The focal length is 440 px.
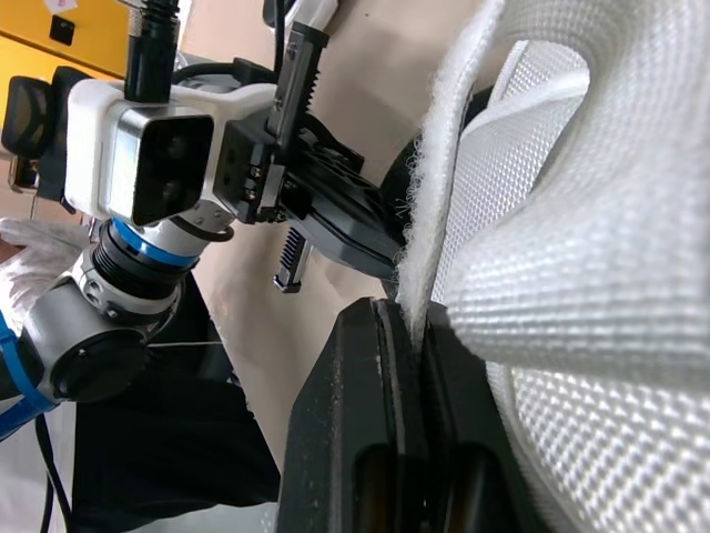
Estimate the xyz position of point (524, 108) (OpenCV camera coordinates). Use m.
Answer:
(0.049, -0.047, 0.126)

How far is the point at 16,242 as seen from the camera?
99.0 centimetres

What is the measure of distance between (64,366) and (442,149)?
0.275 metres

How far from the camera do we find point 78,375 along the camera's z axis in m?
0.262

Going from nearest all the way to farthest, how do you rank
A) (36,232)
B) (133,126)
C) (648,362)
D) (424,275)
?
(648,362) < (424,275) < (133,126) < (36,232)

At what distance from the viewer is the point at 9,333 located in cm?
27.8

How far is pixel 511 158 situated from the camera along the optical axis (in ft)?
0.414

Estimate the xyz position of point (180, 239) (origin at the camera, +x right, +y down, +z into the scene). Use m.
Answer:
(-0.105, -0.016, 0.256)

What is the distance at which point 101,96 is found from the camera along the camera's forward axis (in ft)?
0.456

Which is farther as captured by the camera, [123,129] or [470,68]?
[123,129]

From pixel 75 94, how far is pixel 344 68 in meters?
0.173

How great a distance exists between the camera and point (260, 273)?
31.6cm

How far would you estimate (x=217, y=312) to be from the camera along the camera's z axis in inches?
14.67

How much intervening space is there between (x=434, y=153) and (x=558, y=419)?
0.046 meters

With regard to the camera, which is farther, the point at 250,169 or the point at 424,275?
the point at 250,169

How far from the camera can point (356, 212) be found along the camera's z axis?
160 mm

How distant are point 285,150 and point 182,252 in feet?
0.417

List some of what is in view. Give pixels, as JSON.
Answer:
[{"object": "white strap", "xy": [445, 211]}]
